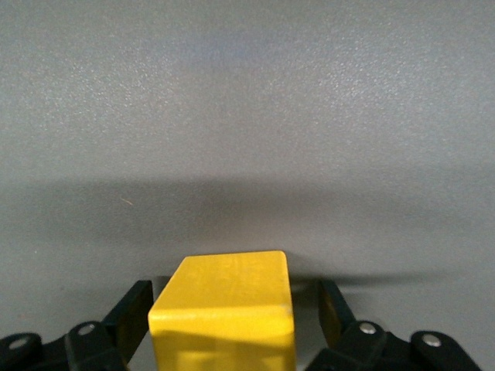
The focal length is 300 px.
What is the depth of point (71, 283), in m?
0.151
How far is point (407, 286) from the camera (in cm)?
14.4
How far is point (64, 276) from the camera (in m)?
0.150
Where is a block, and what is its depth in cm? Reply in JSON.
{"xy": [220, 317], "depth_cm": 9.9}
